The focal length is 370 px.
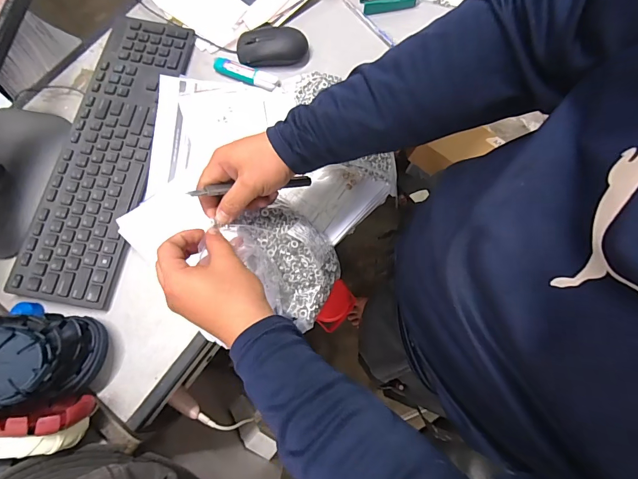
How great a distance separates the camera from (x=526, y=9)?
9.45 inches

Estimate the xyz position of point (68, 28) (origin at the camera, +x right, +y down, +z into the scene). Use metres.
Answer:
(-1.006, -0.850, 1.386)

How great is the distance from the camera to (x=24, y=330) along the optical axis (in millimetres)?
400

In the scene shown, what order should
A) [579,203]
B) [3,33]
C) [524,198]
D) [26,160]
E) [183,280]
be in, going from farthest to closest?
[26,160] > [3,33] > [183,280] > [524,198] > [579,203]

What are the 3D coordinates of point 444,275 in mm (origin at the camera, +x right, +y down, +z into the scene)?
(98, 27, 293)

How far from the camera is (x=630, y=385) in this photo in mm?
160

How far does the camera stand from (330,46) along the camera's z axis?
0.561 meters

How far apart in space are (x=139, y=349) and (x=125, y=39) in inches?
17.83

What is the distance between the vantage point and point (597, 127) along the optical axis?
205 mm

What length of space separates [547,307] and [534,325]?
0.013 m

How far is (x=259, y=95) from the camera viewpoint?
52.2 cm

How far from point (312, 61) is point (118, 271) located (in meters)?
0.413

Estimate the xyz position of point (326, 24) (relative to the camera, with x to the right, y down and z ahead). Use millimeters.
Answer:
(13, -352, 568)

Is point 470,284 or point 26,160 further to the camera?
point 26,160

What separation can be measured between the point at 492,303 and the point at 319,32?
503 mm

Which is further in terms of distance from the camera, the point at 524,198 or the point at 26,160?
the point at 26,160

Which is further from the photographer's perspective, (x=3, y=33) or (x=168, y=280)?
(x=3, y=33)

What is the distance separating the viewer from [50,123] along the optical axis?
1.716ft

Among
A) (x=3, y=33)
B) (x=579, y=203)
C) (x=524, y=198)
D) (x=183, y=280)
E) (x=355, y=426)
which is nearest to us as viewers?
(x=579, y=203)

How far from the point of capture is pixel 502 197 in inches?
10.01

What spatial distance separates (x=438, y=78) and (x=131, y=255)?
417mm

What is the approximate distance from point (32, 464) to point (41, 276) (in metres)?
0.203

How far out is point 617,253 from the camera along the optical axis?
0.570 ft
